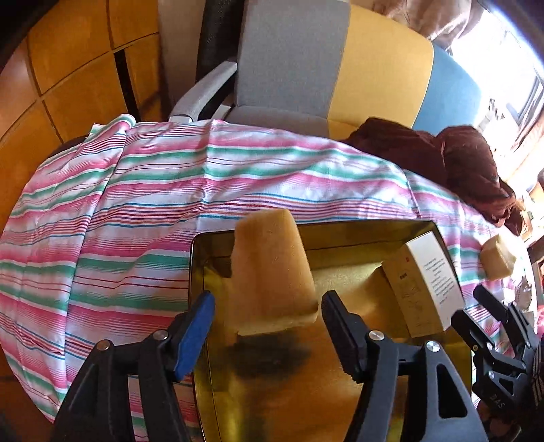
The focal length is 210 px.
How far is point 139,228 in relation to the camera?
0.702ft

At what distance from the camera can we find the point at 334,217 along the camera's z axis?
0.773 feet

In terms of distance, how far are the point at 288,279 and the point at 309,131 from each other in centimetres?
67.0

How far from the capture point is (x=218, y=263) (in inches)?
7.90

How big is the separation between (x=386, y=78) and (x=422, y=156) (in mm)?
454

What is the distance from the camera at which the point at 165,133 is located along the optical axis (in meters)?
0.301

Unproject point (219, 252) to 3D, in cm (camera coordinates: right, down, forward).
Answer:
(-4.5, 1.3, 19.0)

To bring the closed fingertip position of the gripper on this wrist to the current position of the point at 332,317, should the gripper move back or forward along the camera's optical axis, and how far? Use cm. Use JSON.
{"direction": "back", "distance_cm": 3.5}

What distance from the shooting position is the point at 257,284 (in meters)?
0.127

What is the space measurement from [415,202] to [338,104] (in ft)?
1.932

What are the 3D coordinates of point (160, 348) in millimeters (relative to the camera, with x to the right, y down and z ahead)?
(-41, 43, 65)

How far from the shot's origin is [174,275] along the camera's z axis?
7.61 inches

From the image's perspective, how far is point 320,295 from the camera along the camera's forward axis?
0.198 m

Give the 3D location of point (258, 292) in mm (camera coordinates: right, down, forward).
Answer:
(-5, 33, 125)

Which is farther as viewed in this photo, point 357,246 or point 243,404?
point 357,246

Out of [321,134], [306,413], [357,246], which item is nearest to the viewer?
[306,413]

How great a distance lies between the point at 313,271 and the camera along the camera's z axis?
208 millimetres

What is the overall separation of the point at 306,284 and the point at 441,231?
29.8 centimetres

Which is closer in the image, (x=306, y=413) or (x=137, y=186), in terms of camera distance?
(x=306, y=413)

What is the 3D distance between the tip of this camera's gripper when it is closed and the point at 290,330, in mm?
74

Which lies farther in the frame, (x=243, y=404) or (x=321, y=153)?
(x=321, y=153)

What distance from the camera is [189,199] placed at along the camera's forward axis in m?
0.238

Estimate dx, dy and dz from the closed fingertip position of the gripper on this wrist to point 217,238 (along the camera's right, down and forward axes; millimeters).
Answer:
(-41, -34, 42)

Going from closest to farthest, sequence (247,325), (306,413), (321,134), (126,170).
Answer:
1. (247,325)
2. (306,413)
3. (126,170)
4. (321,134)

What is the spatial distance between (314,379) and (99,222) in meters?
0.314

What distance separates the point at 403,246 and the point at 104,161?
1.465 feet

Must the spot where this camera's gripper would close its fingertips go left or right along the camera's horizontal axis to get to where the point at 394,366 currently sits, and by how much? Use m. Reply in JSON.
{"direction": "right", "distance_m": 0.045}
